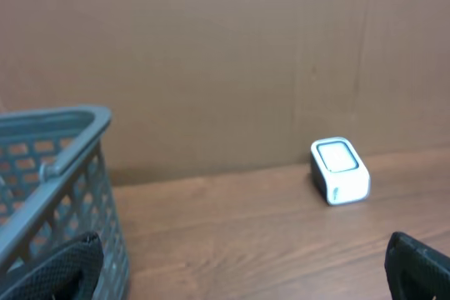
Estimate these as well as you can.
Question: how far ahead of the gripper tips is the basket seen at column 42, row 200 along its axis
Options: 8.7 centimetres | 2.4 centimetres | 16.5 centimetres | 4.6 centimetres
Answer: 8.7 centimetres

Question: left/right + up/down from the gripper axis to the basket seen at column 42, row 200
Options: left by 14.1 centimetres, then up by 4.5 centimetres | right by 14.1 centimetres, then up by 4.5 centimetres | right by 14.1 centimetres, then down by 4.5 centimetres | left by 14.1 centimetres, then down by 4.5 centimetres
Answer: left by 14.1 centimetres, then down by 4.5 centimetres

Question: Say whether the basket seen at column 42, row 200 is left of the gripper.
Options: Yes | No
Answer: Yes

